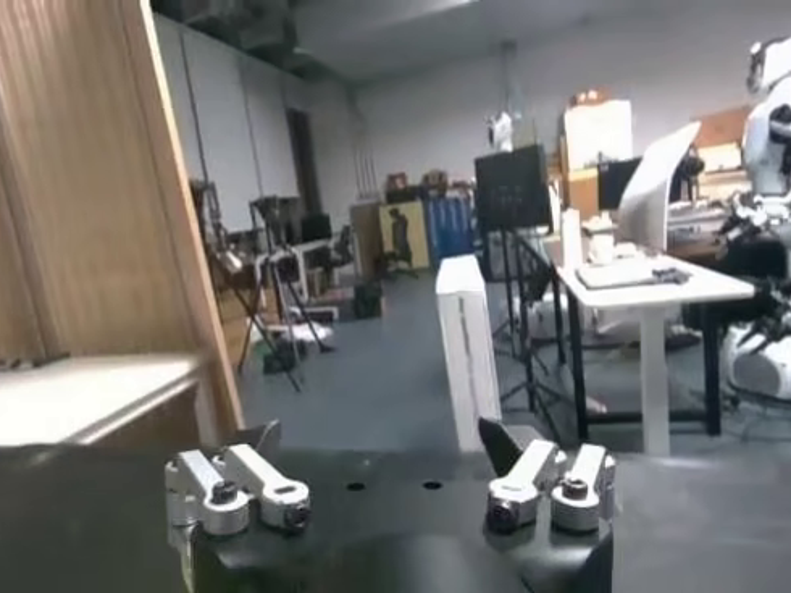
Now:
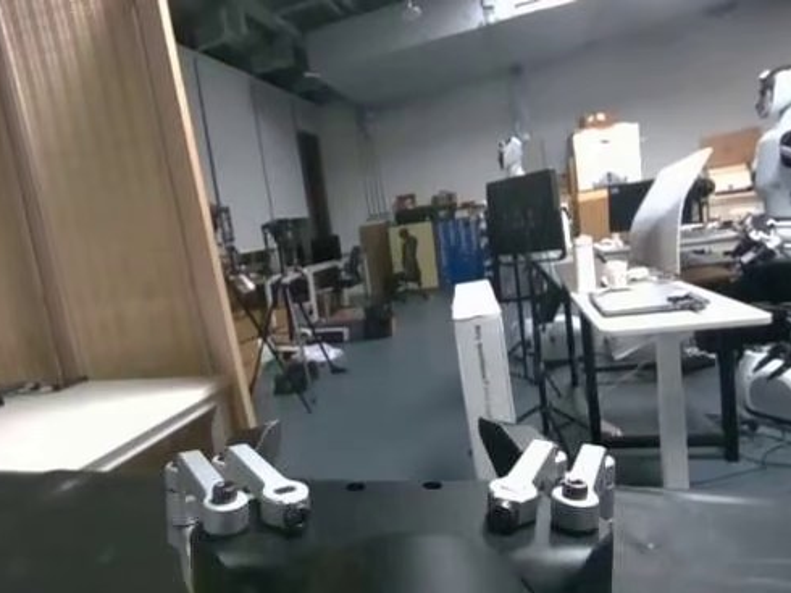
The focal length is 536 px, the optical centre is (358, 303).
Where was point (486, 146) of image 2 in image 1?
[477, 124]
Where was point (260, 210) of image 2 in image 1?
[250, 189]
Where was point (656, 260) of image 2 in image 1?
[642, 237]
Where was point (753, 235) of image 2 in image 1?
[739, 211]
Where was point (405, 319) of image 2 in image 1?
[395, 298]
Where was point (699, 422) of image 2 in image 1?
[683, 398]
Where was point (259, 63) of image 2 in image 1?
[247, 38]
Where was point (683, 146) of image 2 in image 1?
[673, 123]
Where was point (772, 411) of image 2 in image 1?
[754, 386]
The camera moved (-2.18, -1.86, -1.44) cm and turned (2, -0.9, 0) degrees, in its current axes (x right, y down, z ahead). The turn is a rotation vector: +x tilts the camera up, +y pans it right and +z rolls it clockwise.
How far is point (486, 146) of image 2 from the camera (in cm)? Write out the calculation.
Same point in image 1: (477, 124)
Lens distortion: small
With the camera's turn undone = (477, 124) rotated by (-2, 0.9, 0) degrees = (485, 144)
Shift in y = 144 - 146 = -2 px, too small to triangulate
Depth by eye ≈ 737.4 cm
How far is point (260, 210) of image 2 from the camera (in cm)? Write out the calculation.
Same point in image 1: (250, 189)
Lens distortion: small
With the camera's turn undone = (250, 189) rotated by (-2, 0.9, 0) degrees = (259, 209)
Shift in x = 259 - 260 = -1 px, too small to triangulate
Depth by eye ≈ 701.8 cm
